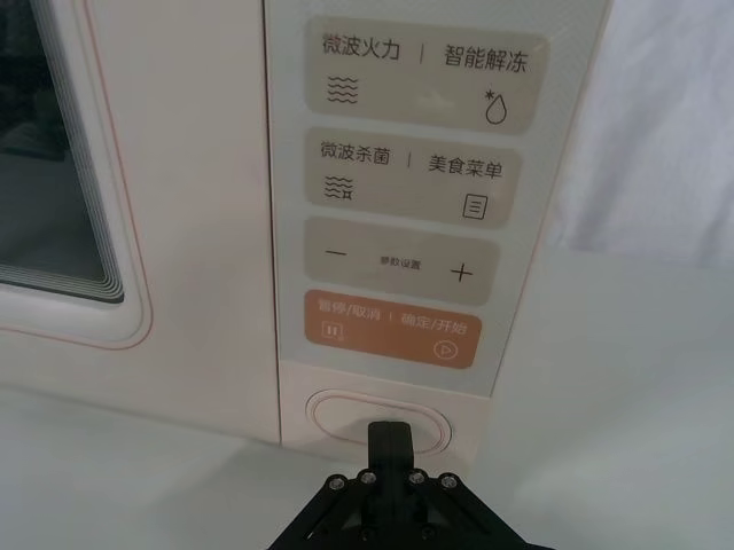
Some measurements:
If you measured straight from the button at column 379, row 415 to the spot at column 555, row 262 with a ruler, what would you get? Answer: roughly 11.0 inches
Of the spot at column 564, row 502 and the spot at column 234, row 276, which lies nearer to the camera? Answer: the spot at column 234, row 276
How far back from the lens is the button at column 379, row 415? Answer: roughly 6.9 inches
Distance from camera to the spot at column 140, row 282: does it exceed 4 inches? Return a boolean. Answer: true
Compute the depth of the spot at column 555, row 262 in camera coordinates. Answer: roughly 15.5 inches
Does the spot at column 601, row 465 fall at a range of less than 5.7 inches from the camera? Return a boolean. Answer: false
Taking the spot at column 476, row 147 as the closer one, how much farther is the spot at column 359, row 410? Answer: roughly 2.3 inches
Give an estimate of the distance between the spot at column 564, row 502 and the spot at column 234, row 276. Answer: roughly 6.9 inches
